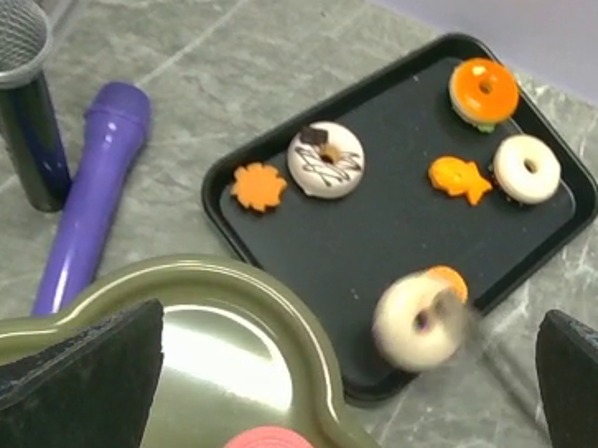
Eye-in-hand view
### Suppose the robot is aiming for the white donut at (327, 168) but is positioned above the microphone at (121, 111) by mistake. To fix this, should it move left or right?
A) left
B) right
B

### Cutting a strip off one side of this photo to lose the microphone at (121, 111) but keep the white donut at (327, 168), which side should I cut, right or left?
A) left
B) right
A

